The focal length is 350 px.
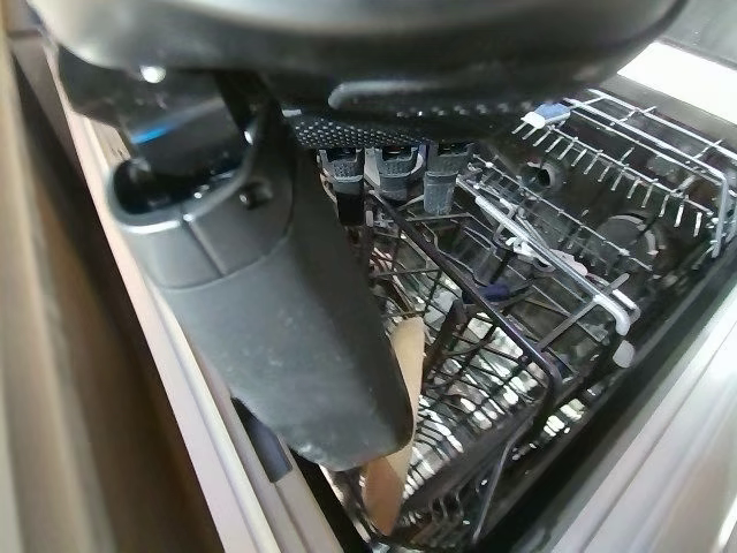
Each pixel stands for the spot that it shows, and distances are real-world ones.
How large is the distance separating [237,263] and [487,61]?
0.047 metres

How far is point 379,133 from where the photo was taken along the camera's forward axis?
0.257ft

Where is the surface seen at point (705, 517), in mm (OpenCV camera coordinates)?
(104, 71, 106)

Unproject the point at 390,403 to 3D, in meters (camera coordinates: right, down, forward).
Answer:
(0.006, 0.031, 0.096)

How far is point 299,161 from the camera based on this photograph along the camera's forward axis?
0.202 feet

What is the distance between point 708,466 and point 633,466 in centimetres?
2.2

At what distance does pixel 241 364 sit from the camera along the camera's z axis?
0.235ft

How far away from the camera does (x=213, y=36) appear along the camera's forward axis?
4.3cm

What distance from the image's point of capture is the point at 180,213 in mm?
51

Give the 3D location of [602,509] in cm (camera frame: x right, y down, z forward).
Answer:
(8.4, 7.8, 12.5)

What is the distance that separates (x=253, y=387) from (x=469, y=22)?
2.91 inches

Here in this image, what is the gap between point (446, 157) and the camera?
13.1 centimetres

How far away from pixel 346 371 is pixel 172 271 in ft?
0.138

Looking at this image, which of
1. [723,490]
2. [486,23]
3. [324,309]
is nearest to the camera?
[486,23]

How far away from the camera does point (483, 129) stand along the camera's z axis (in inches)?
2.91

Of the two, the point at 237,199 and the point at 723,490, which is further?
the point at 723,490

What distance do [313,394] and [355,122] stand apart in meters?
0.060

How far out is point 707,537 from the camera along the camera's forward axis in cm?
10.1

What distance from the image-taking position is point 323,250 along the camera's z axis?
0.066 meters

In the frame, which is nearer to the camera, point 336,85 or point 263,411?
point 336,85

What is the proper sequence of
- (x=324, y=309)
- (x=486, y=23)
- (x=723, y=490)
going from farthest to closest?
(x=723, y=490)
(x=324, y=309)
(x=486, y=23)

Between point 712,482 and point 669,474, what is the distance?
1.2 cm

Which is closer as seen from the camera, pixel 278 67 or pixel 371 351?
pixel 278 67
